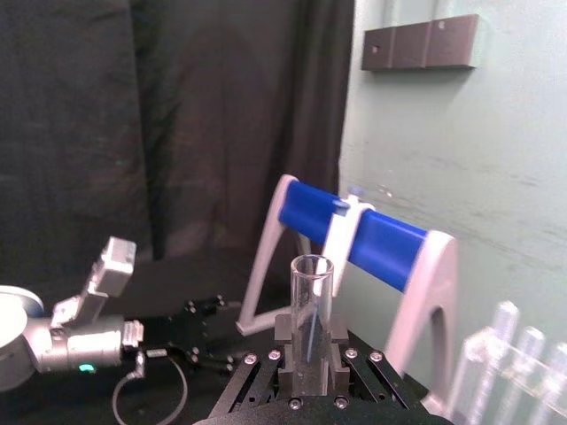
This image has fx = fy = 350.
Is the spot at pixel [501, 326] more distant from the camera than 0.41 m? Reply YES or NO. NO.
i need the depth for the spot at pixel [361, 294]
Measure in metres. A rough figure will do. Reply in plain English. I'd estimate 1.01 m.
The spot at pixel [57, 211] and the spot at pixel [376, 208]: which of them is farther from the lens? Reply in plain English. the spot at pixel [376, 208]
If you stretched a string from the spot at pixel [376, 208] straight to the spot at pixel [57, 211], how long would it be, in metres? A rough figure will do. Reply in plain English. Looks like 0.74 m.
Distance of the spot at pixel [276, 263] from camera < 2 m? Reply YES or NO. YES.
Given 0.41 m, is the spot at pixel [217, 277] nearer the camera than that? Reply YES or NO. NO.
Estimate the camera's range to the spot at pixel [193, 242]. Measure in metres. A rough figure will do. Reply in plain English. 0.90 m.
